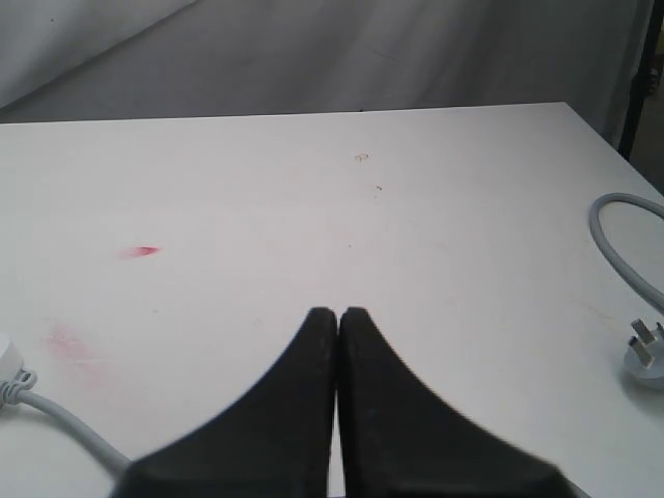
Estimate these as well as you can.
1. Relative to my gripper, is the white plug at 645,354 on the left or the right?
Right
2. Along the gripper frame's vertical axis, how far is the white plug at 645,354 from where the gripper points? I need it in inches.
Down 3.8 in
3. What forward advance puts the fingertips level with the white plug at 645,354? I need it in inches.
5.7 in
